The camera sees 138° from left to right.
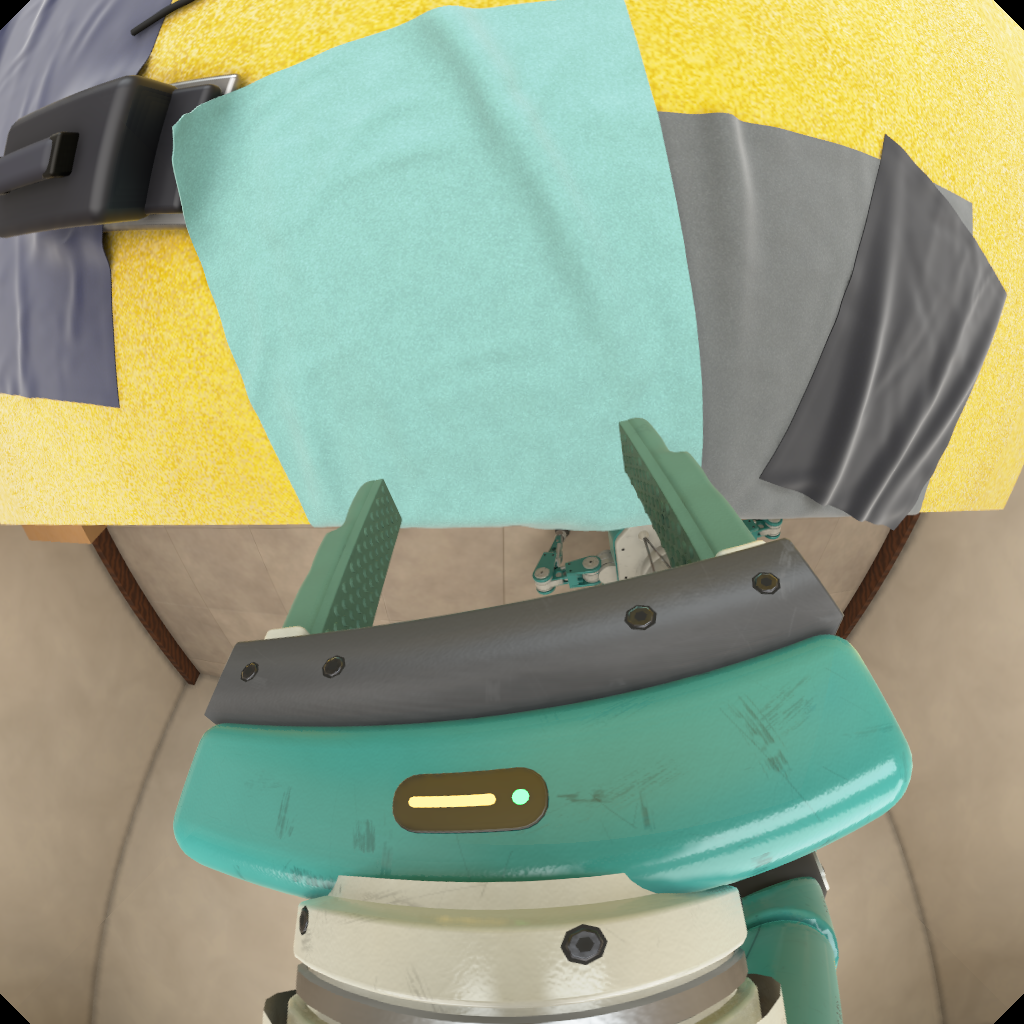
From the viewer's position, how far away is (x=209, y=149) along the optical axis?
17.4 centimetres

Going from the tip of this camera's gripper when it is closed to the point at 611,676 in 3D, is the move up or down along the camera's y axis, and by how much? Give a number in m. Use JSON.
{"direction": "down", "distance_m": 0.036}

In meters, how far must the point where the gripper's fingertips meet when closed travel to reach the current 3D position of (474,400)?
0.192

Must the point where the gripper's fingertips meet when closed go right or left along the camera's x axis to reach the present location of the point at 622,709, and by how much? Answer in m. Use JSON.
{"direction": "right", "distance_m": 0.017}

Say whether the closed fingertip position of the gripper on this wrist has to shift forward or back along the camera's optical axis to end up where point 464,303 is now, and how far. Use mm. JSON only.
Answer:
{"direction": "forward", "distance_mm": 131}

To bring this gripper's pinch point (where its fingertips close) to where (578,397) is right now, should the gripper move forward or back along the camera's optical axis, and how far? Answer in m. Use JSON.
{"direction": "forward", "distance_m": 0.175}

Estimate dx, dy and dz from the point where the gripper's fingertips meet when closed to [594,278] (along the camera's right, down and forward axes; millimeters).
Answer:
(62, -152, 115)

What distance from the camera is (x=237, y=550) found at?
1.352m

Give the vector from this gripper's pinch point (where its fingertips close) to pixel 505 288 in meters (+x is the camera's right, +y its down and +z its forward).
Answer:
(-0.002, -0.148, 0.126)

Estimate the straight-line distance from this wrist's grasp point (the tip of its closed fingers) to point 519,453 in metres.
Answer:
0.207

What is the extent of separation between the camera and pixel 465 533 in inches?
52.44

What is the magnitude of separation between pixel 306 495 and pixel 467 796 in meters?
0.385

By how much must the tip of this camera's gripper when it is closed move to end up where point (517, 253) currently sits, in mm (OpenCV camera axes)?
(7, -169, 110)

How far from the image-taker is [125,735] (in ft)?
4.006

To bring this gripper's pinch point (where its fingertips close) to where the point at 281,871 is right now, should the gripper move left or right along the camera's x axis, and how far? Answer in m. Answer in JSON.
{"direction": "left", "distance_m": 0.027}

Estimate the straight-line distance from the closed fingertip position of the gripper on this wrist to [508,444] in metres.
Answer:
0.203

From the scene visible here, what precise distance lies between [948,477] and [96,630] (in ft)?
8.844

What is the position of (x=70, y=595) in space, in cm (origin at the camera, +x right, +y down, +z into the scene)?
(-186.5, 35.3, 106.3)

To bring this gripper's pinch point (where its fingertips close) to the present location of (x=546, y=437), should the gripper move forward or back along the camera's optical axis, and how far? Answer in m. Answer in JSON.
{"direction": "forward", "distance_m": 0.193}

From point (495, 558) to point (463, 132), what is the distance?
125.7 cm
